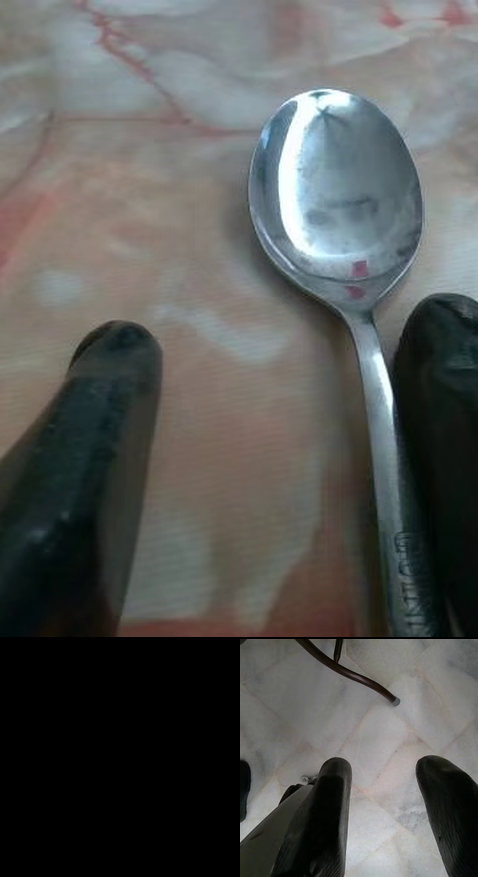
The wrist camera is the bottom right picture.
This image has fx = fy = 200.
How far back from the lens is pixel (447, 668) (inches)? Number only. 25.4
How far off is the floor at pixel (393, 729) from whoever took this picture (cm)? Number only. 63.6
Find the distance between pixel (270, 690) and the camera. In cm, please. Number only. 60.5
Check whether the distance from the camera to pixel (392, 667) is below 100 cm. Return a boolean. True
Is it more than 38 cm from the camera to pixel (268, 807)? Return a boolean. True
